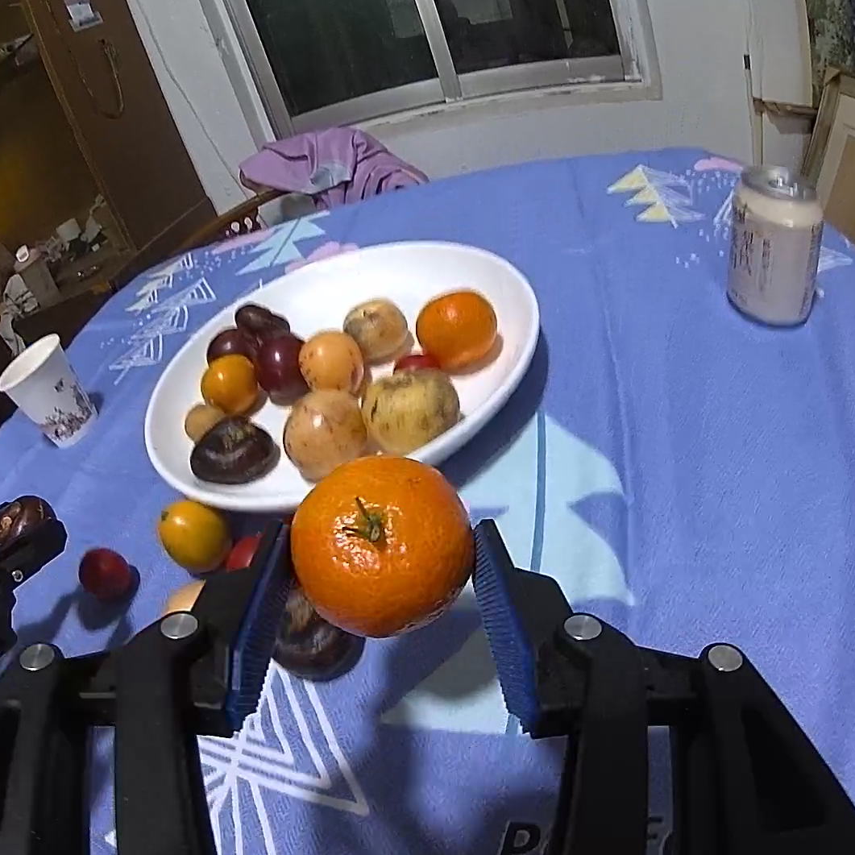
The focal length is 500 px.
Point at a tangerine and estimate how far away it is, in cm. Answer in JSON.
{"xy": [382, 542], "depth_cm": 10.1}
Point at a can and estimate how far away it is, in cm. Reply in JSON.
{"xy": [776, 230], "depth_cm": 20.4}
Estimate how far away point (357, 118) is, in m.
1.331
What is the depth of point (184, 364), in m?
0.348
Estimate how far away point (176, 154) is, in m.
1.271
